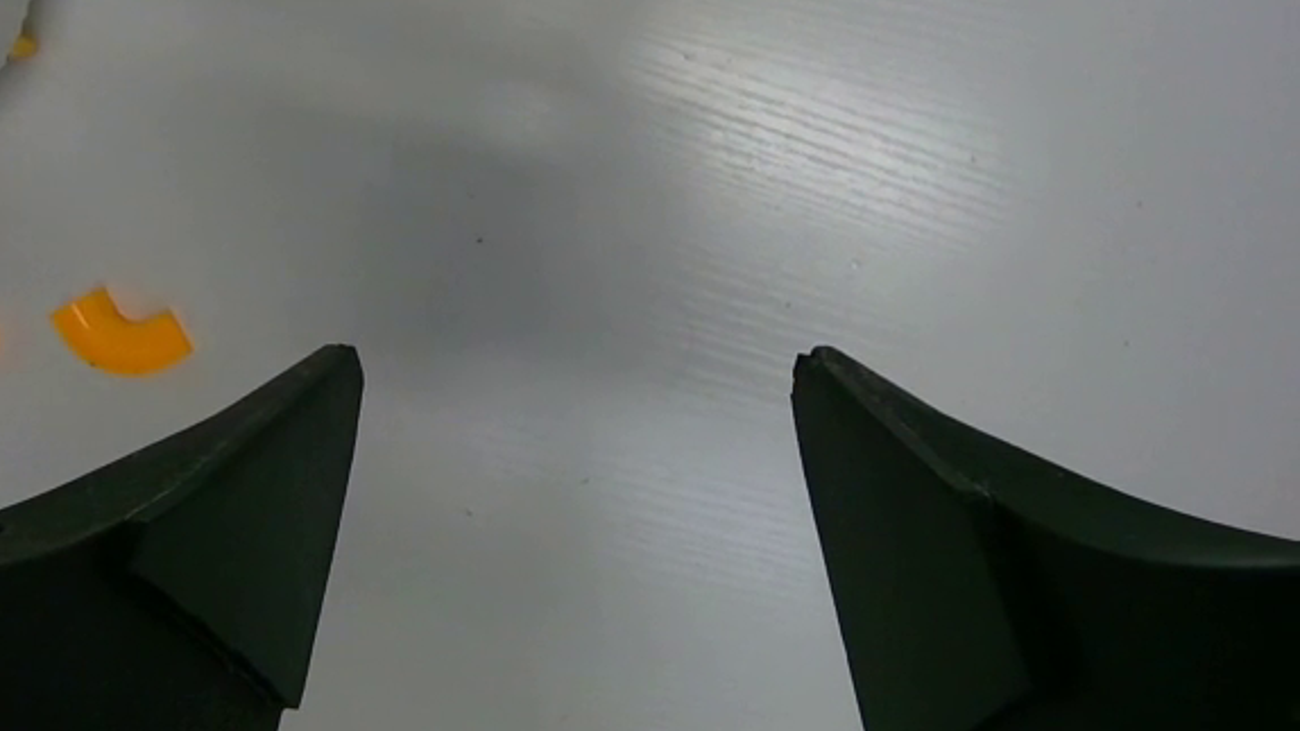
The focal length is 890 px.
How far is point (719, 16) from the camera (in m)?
0.273
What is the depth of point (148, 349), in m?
0.288
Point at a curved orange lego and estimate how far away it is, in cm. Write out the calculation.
Pixel: (125, 347)
Endpoints: (56, 312), (181, 357)
Size in the image = √((181 − 56)² + (357 − 312)²) = 133 px
Physical size ≈ 4.3 cm
Depth = focal length × physical size ÷ size in the image = 890 × 4.3 ÷ 133 = 28.8 cm
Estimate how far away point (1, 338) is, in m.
0.292
